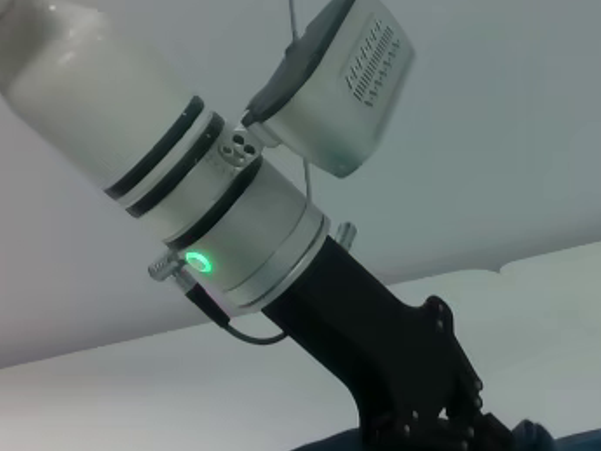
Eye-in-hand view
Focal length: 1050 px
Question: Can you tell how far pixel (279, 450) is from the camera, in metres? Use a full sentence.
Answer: Looking through the camera, pixel (279, 450) is about 0.679 metres away.

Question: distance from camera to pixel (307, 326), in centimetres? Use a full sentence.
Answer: From the viewpoint of this photo, pixel (307, 326) is 48.7 centimetres away.

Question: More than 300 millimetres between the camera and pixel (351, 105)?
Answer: yes

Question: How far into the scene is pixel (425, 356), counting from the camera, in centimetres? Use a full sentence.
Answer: The estimated depth of pixel (425, 356) from the camera is 50.2 centimetres.

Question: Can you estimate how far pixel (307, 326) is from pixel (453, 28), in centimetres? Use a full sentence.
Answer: Pixel (453, 28) and pixel (307, 326) sit about 45.1 centimetres from each other.

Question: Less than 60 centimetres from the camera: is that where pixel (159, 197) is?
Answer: yes

